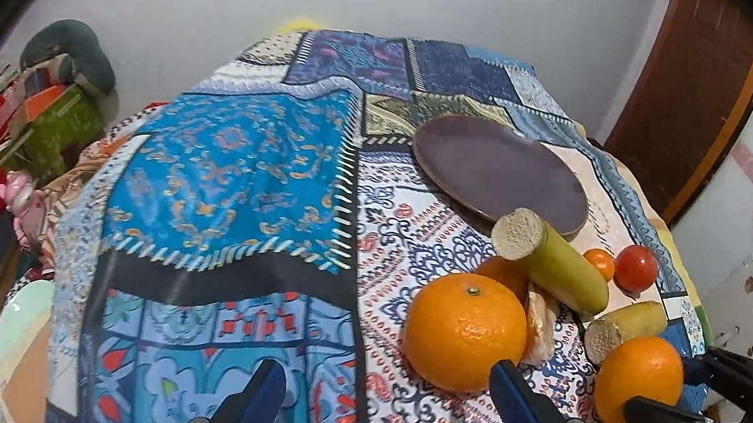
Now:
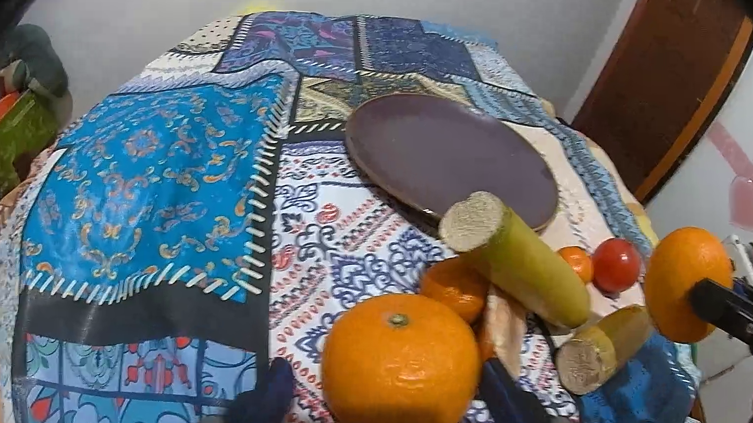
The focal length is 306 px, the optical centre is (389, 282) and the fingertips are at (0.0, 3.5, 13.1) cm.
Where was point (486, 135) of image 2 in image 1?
[527, 155]
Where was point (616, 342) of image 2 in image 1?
[633, 324]
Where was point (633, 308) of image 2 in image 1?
[650, 303]
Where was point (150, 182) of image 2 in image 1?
[243, 172]
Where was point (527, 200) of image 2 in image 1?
[561, 210]
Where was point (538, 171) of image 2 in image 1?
[570, 186]
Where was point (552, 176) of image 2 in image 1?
[583, 191]
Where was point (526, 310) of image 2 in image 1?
[558, 302]
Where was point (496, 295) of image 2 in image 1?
[534, 290]
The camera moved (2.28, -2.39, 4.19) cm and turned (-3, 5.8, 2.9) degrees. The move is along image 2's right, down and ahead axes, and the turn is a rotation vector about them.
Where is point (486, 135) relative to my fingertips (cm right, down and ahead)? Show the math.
Match in image 1: (527, 155)
Lens distortion: too large to triangulate
Depth ≈ 27.8 cm
Right of the camera ≈ 10.0 cm
Down from the camera ≈ -15.1 cm
Offset = (right, down, depth) − fingertips = (10.0, -15.1, 27.8) − (0.0, 3.5, 13.1) = (10.0, -18.6, 14.7) cm
Between the fingers? no
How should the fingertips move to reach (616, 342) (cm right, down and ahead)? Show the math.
Match in image 1: (633, 324)
Lens distortion: too large to triangulate
Depth ≈ 14.6 cm
Right of the camera ≈ 13.9 cm
Down from the camera ≈ 3.7 cm
Offset = (right, down, depth) − fingertips = (13.9, 3.7, 14.6) − (0.0, 3.5, 13.1) = (13.9, 0.2, 1.5) cm
Between the fingers? no
